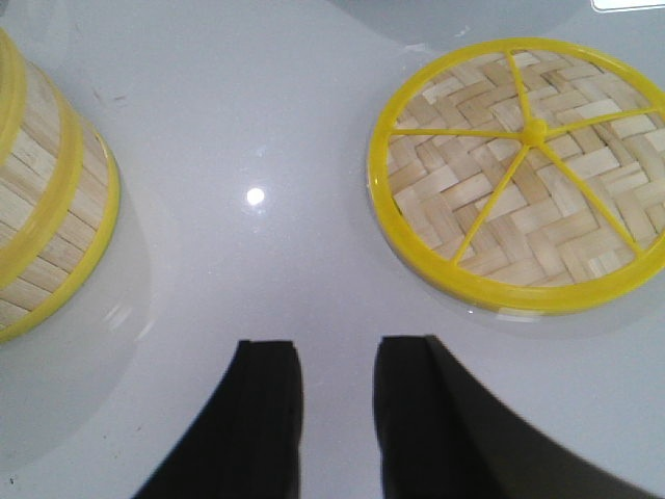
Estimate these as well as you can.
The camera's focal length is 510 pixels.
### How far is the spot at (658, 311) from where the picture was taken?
0.326 meters.

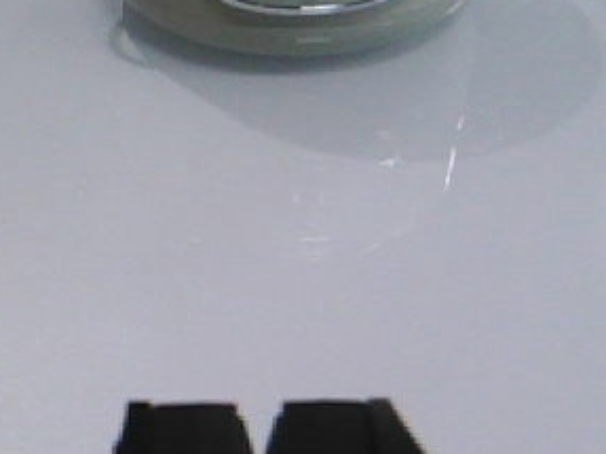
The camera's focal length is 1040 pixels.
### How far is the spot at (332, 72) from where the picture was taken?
0.610 meters.

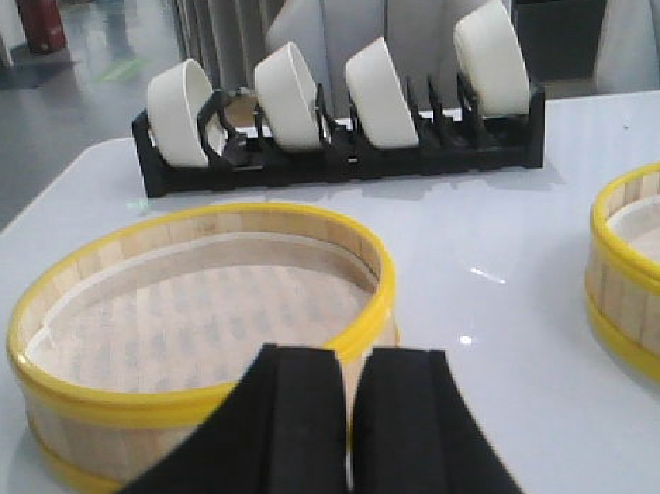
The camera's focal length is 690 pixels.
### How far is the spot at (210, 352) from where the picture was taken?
0.410 meters.

